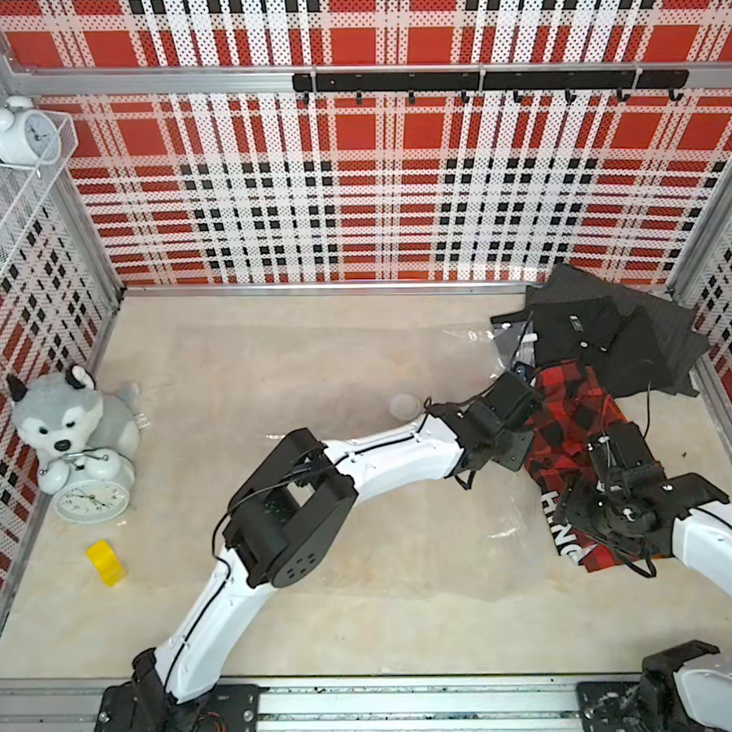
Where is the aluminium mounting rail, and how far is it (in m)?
(505, 721), 0.761 m
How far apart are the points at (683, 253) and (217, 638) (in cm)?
111.0
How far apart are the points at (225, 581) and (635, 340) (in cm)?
86.1
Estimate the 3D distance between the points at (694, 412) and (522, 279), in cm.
42.6
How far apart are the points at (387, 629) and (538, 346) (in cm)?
53.0
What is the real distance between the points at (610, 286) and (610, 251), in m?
0.072
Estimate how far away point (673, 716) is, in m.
0.660
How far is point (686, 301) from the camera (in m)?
1.263
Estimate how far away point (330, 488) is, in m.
0.541
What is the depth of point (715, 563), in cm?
54.6
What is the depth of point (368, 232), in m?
1.203
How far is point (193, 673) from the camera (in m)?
0.617
